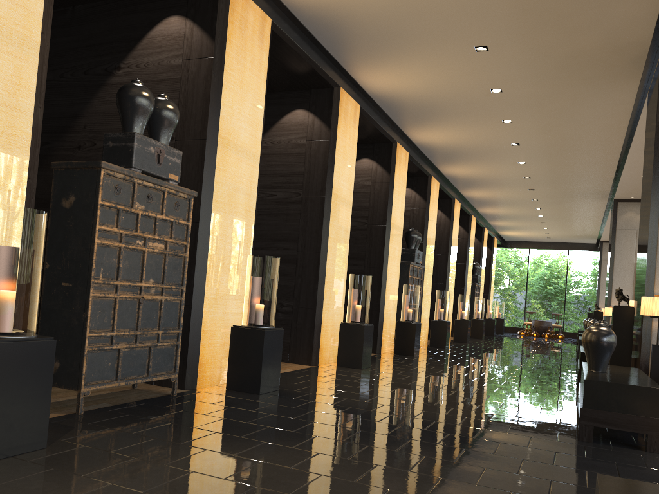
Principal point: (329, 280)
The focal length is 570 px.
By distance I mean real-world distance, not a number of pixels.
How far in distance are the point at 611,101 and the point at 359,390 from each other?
614cm

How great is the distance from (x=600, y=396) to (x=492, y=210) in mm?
15317

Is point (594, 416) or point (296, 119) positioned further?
point (296, 119)

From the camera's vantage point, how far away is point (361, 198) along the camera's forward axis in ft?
37.2

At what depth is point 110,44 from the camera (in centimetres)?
628

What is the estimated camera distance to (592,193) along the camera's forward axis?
15428 mm

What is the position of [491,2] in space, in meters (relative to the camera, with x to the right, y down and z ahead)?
(1.78, -3.05, 6.25)

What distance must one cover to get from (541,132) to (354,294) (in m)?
5.08

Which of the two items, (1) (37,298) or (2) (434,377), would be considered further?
(2) (434,377)

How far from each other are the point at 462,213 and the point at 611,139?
27.4 feet

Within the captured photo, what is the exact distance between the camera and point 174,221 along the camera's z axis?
513cm

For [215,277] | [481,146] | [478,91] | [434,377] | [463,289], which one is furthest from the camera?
[463,289]

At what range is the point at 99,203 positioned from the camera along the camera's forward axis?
170 inches

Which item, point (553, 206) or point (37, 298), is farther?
point (553, 206)

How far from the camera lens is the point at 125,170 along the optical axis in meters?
4.51

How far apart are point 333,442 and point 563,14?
539 centimetres

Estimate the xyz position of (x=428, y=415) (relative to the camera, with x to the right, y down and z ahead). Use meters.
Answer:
(0.92, 1.26, 5.29)

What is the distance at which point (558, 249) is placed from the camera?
2645 cm

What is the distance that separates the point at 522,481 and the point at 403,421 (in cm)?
156

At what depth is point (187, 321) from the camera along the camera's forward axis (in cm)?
566

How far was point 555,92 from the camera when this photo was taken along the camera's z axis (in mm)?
8620

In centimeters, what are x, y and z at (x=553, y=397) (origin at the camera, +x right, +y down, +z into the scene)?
(280, 146, 713)

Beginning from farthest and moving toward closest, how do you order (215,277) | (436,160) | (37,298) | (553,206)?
(553,206) → (436,160) → (215,277) → (37,298)
